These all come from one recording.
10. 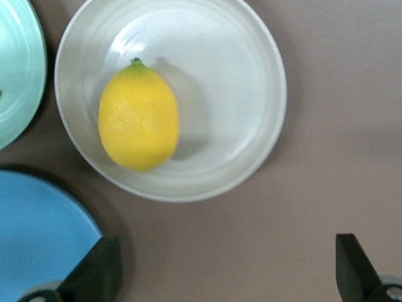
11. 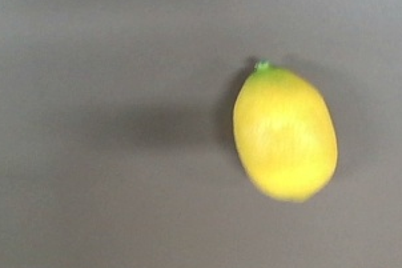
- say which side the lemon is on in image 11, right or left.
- right
